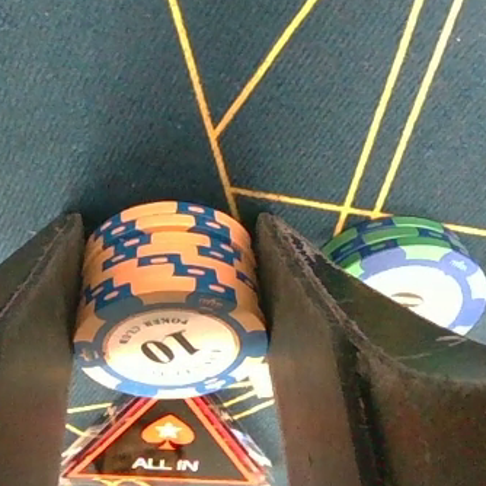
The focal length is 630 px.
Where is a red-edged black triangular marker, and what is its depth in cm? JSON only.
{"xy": [162, 443], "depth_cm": 18.5}
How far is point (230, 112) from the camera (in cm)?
13.1
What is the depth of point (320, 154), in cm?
13.6
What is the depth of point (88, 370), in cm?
13.1
